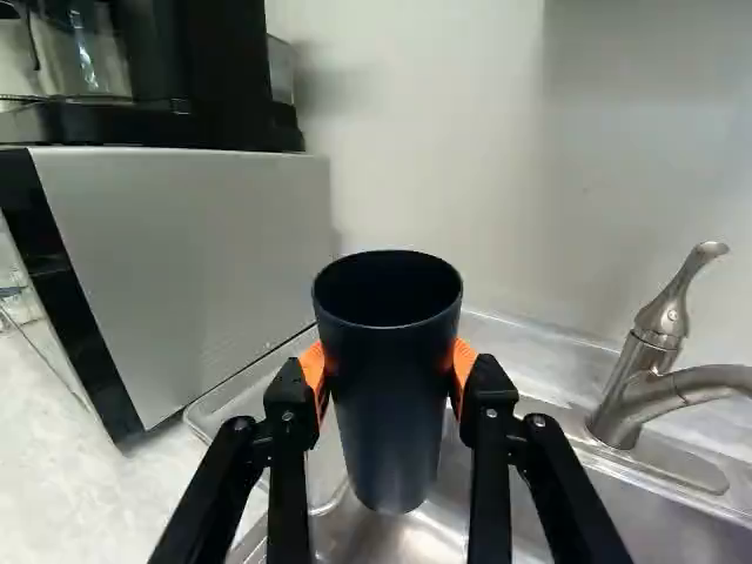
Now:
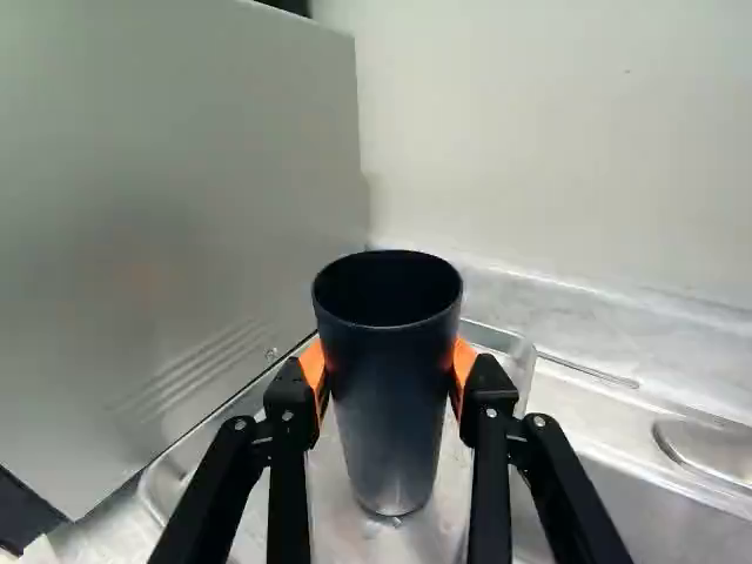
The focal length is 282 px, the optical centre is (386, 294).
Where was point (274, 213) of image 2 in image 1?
[275, 259]
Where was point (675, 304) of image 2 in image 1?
[521, 321]
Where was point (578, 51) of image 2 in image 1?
[455, 174]
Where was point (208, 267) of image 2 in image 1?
[237, 289]
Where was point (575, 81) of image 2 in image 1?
[455, 190]
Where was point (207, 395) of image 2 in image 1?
[226, 366]
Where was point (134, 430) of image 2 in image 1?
[187, 380]
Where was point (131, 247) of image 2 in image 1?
[203, 278]
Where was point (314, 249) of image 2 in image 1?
[297, 280]
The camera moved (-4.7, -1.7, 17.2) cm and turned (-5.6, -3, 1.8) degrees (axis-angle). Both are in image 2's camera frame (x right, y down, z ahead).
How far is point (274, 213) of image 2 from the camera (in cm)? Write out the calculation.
Match in image 1: (275, 259)
Lens distortion: small
With the camera's turn undone = (275, 259) rotated by (5.6, 3, -1.8) degrees = (289, 235)
Shift in y = 235 - 213 = 22 px
Pixels from centre = 235 - 294 = -59 px
Depth = (focal length * move down - pixels from centre * move ahead) / shift = (282 * (-1.7) - (-59) * 17.2) / 22 = (-479.4 - (-1014.8)) / 22 = 535.4 / 22 = 24.3 cm
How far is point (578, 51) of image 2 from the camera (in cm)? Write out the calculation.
Match in image 1: (455, 174)
Lens distortion: too large to triangulate
Depth ~ 24.4 cm
